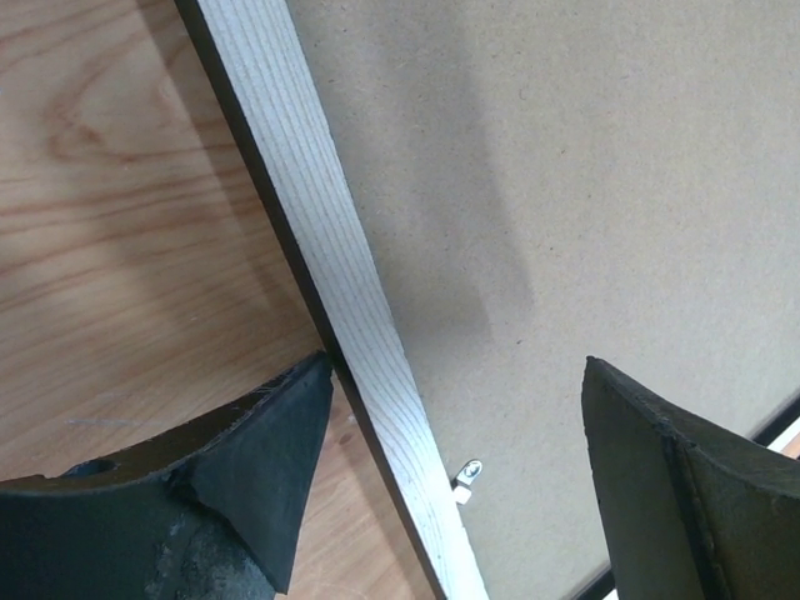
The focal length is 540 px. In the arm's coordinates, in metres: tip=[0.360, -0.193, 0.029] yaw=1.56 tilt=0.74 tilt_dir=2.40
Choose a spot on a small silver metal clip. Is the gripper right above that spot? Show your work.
Small silver metal clip: pixel (468, 475)
Going straight down, the gripper lands at: (426, 348)
Offset right in the picture: about 0.017 m
Offset up in the picture: about -0.053 m
Picture right, in the arm's axes = (cos(yaw), sin(yaw)) = (cos(1.56), sin(1.56)) = (0.011, 1.000)
Picture up, in the arm's axes = (-sin(yaw), cos(yaw)) = (-1.000, 0.011)
Move = offset right * picture right + offset up * picture up = 0.017 * (0.011, 1.000) + (-0.053) * (-1.000, 0.011) = (0.053, 0.016) m
Goal = tip + move = (0.360, -0.193) + (0.053, 0.016) = (0.413, -0.177) m
Length of the move = sqrt(0.053^2 + 0.016^2) = 0.055 m
Lined up (within 0.02 m)? 0.055 >= 0.02, so no
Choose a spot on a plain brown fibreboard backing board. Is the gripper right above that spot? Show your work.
Plain brown fibreboard backing board: pixel (668, 163)
Going straight down, the gripper lands at: (426, 348)
Offset right in the picture: about 0.099 m
Offset up in the picture: about 0.050 m
Picture right, in the arm's axes = (cos(yaw), sin(yaw)) = (cos(1.56), sin(1.56)) = (0.011, 1.000)
Picture up, in the arm's axes = (-sin(yaw), cos(yaw)) = (-1.000, 0.011)
Move = offset right * picture right + offset up * picture up = 0.099 * (0.011, 1.000) + 0.050 * (-1.000, 0.011) = (-0.049, 0.100) m
Goal = tip + move = (0.360, -0.193) + (-0.049, 0.100) = (0.311, -0.093) m
Length of the move = sqrt((-0.049)^2 + 0.100^2) = 0.111 m
Lined up (within 0.02 m)? 0.111 >= 0.02, so no
